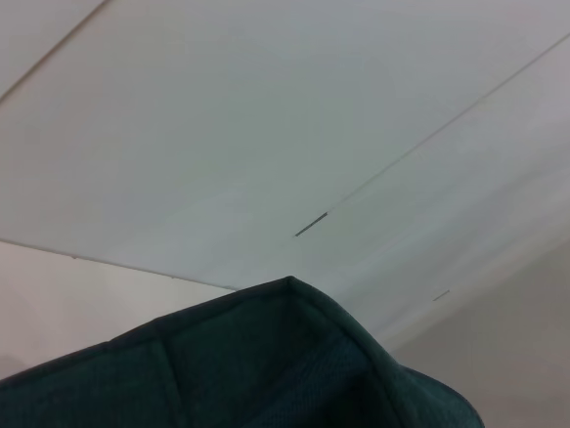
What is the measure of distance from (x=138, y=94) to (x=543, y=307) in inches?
57.67

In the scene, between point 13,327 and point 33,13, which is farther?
point 13,327

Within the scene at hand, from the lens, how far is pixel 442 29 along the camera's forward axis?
0.451 metres

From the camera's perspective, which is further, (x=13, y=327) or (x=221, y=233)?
(x=221, y=233)

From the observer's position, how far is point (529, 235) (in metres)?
1.233

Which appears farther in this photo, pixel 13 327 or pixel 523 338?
pixel 523 338

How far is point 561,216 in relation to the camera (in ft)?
4.028

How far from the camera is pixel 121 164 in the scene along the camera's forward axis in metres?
0.399

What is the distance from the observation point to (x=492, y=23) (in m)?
0.479

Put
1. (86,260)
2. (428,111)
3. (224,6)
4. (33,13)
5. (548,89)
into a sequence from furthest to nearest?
(548,89) > (428,111) > (86,260) > (224,6) > (33,13)

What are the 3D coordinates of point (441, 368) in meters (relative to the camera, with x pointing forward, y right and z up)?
(1.628, 0.424, -0.421)

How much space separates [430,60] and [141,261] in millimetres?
297

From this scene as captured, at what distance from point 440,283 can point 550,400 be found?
0.583 m

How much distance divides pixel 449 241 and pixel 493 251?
10.54 inches

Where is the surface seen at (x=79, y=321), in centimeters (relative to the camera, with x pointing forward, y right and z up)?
(43.1, -14.7, -7.7)

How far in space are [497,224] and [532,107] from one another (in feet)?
1.280

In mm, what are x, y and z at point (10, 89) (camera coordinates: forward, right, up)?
(306, -140, 64)

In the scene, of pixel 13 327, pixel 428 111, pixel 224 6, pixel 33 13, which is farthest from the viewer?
pixel 428 111

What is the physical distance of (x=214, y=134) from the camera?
1.380ft

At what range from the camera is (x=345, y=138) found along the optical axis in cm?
51.7

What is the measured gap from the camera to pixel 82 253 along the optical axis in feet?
1.538

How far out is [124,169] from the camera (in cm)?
40.5

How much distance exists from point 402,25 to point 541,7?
0.152 m
